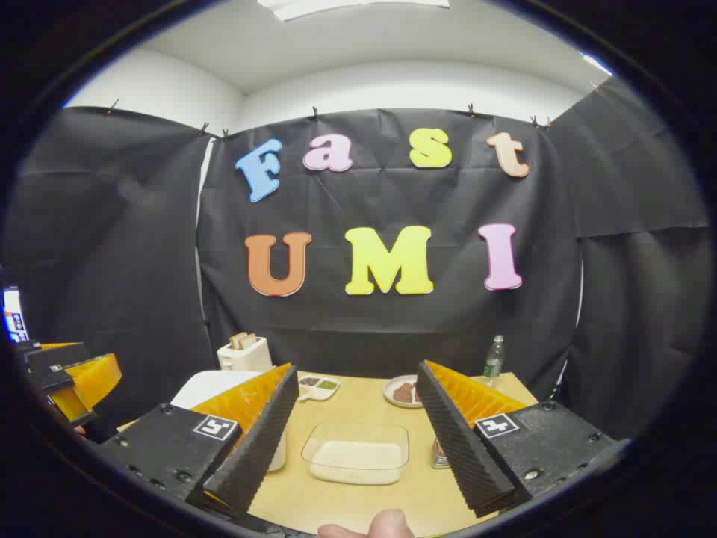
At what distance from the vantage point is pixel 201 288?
1015 millimetres

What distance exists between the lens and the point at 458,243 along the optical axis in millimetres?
952

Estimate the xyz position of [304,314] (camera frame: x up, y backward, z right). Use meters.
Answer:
(-0.218, -0.993, -0.230)

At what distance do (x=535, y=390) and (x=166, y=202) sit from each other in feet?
6.530

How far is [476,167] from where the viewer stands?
97.4 cm

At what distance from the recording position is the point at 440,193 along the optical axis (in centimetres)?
99.4

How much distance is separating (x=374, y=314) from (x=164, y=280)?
92.1 cm

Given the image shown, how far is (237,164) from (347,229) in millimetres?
711

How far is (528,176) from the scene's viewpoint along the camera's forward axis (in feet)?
2.986

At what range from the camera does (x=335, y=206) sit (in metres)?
1.025

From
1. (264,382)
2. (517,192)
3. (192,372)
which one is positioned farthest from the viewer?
(517,192)

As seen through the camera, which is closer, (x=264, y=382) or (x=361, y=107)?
(x=264, y=382)

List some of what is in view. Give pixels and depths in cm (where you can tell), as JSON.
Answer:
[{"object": "cooker", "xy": [203, 388], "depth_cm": 40.0}, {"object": "metal holder", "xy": [439, 453]}, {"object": "small divided dish", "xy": [319, 386], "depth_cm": 75.6}]

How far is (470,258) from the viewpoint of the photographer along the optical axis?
926 mm

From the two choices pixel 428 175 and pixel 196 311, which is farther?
pixel 428 175

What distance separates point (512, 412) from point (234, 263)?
3.774 ft

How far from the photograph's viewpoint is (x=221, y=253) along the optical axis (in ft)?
3.303

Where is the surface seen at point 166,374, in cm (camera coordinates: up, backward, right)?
(-53.9, -72.2, -86.7)
